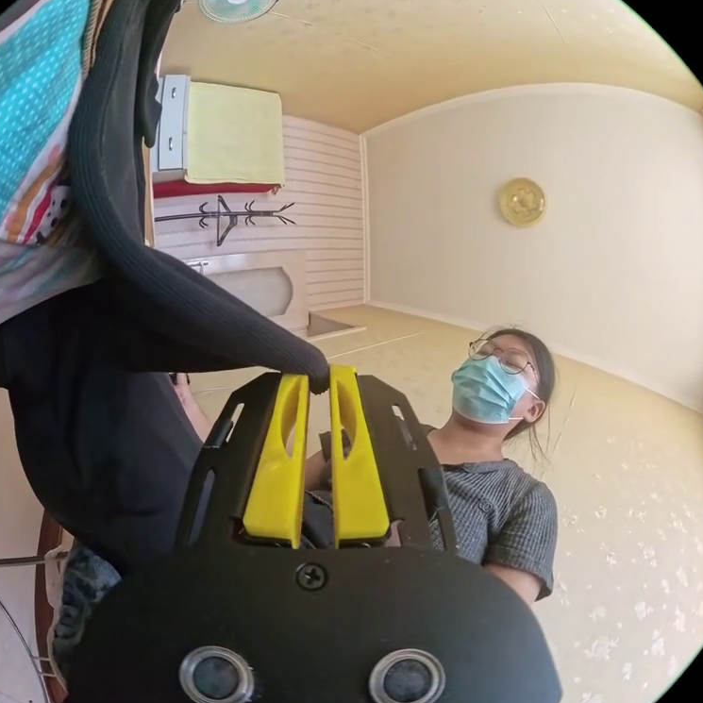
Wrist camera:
> Which lies at the greater depth: point (500, 381) or point (539, 225)?
point (539, 225)
> Estimate the camera's range to point (259, 181). A rough figure will do.
7 ft
> For this image, determine the depth of point (476, 518). A rough figure will do.
1 ft
> Quick one: depth of point (531, 192)? A rough figure will do.
6 ft
